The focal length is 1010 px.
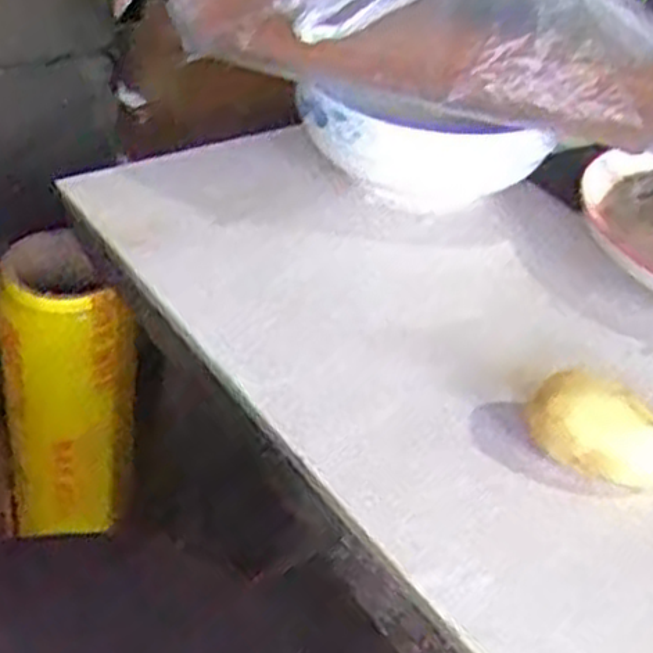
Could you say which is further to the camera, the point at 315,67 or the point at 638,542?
the point at 315,67

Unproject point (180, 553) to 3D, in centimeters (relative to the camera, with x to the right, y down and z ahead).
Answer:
(-10.0, 15.7, 68.9)

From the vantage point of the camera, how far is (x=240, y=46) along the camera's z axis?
0.63m

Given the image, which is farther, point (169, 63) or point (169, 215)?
point (169, 63)

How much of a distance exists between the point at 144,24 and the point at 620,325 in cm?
64.3

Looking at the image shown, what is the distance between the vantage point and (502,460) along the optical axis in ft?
1.73

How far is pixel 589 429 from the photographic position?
0.50 meters

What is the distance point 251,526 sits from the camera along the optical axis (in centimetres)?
63.0

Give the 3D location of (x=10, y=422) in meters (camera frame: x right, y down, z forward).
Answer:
(-0.245, 0.074, 0.766)

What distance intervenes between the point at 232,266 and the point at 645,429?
0.28 meters

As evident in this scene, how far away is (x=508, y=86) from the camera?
1.841ft

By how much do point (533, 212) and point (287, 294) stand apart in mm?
176

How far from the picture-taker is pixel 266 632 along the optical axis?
63.4cm

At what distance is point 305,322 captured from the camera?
629 millimetres

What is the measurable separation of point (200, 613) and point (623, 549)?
12.34 inches

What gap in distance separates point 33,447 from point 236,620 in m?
0.21

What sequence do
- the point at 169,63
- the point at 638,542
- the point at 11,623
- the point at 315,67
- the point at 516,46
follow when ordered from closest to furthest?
the point at 638,542 → the point at 516,46 → the point at 315,67 → the point at 11,623 → the point at 169,63

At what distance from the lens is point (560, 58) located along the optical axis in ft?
1.81

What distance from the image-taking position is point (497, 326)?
614 mm

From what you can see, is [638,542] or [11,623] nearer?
[638,542]

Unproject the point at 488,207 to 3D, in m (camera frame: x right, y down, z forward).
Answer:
(0.109, -0.081, 0.691)

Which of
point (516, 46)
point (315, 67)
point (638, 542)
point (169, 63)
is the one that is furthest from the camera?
point (169, 63)

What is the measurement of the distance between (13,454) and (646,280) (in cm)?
49.2
